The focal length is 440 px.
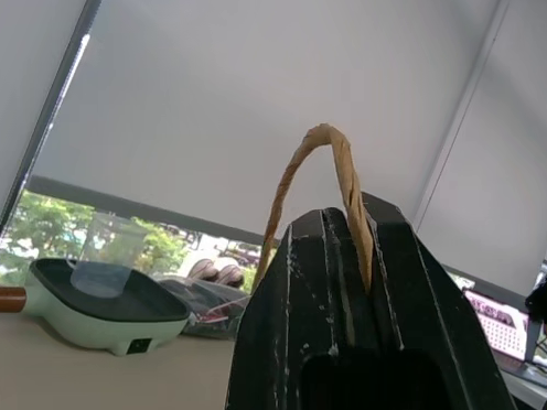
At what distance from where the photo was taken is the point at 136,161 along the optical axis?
0.861 metres

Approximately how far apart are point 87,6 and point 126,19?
0.090m

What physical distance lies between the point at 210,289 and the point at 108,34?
474 millimetres

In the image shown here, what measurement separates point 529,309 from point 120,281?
96.2 cm

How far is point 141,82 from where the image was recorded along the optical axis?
32.32 inches

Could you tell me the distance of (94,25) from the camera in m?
0.742

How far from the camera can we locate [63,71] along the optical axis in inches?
27.38

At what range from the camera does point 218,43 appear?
0.906 metres

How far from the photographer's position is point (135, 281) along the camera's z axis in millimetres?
639

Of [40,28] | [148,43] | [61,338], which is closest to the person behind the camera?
[61,338]

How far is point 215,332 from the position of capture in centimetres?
64.3

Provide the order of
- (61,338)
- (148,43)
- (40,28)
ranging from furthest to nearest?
(148,43) > (40,28) > (61,338)

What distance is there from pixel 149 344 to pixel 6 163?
0.371m

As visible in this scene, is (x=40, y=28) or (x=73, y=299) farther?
(x=40, y=28)

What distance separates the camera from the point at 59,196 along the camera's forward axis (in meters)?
0.781

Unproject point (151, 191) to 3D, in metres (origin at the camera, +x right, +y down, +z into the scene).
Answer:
(-0.247, -0.030, 0.903)

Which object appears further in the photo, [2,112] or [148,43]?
[148,43]

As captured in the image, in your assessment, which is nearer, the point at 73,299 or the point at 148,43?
the point at 73,299

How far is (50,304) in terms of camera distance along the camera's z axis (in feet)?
1.618

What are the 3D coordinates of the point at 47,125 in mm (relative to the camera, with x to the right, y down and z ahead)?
(-359, -129, 708)

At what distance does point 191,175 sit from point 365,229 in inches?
35.77

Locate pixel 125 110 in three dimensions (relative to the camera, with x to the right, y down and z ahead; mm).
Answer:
(-273, -176, 816)

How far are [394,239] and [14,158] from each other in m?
0.743
